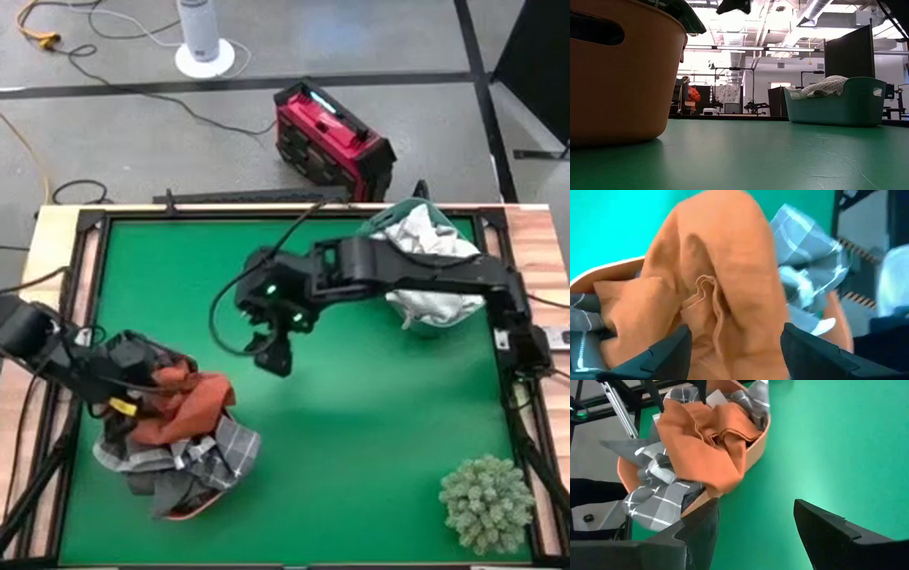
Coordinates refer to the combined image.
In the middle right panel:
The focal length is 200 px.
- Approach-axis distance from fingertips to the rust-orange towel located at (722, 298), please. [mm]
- About 42 mm, forward only.
